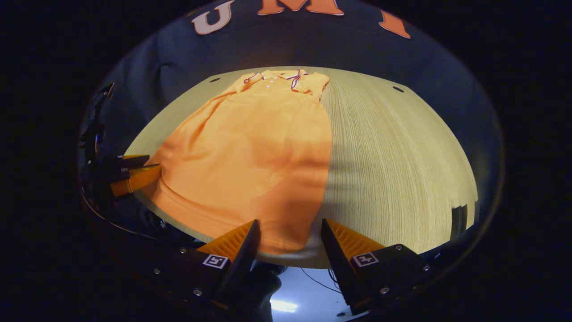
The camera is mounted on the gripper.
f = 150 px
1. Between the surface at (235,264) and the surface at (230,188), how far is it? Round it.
4 inches.
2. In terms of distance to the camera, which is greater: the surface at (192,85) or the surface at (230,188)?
The surface at (192,85).
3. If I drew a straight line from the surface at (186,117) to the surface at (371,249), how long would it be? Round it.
17 inches.
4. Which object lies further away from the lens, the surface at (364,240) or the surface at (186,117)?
The surface at (186,117).
